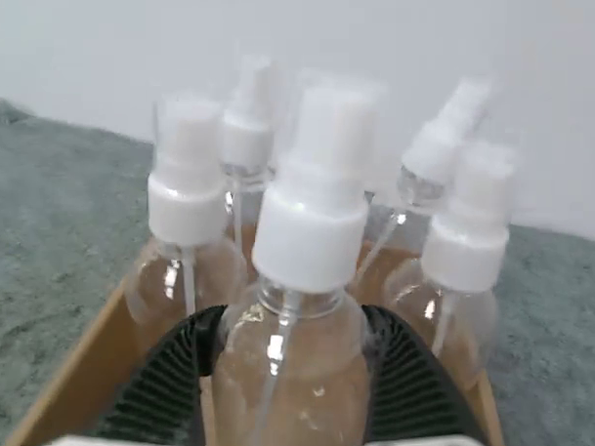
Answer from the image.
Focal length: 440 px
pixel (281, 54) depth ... 13.9in
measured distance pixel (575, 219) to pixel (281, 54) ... 10.5in
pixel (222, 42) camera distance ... 14.3in
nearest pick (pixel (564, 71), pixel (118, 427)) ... pixel (118, 427)
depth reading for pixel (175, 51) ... 14.9in
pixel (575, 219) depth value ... 13.5in
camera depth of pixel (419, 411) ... 3.3in
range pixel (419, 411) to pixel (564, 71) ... 12.0in
